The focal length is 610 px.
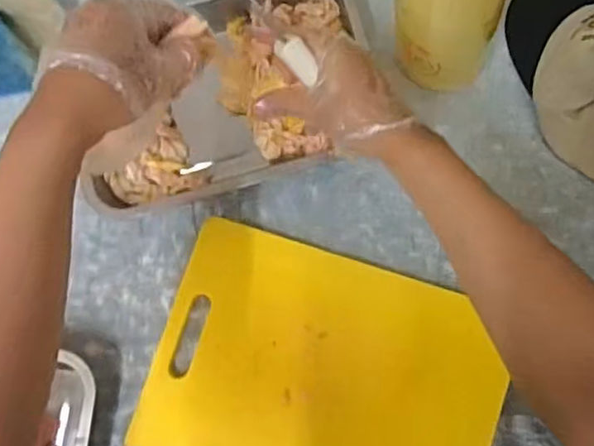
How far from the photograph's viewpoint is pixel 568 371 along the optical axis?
0.36 meters

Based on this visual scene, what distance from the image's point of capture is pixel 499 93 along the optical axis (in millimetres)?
638

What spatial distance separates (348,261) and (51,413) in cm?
33.6

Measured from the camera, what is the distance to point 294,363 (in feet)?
2.07

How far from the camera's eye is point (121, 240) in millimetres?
694

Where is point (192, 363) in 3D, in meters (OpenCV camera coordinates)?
(-0.101, 0.142, 0.652)

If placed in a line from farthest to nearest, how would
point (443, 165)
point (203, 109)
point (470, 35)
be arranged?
1. point (203, 109)
2. point (470, 35)
3. point (443, 165)

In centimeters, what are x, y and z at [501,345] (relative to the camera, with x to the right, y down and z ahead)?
(14.1, 8.5, 40.5)

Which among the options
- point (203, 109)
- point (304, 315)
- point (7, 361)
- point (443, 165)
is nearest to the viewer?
point (7, 361)

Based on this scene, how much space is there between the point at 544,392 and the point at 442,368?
8.41 inches

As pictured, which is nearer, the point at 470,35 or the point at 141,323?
the point at 470,35

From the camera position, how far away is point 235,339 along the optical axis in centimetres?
64.4

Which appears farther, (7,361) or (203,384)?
(203,384)

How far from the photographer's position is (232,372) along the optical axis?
642 millimetres

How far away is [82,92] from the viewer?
399mm

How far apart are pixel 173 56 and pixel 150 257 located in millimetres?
297

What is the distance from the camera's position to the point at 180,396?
65.2 centimetres

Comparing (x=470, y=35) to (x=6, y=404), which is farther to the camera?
(x=470, y=35)

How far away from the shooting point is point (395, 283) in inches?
23.95

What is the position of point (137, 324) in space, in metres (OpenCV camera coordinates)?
(-0.159, 0.105, 0.679)

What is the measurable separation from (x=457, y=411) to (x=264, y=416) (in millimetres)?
193

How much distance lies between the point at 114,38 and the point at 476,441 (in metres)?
0.46

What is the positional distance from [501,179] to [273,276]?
26.5cm
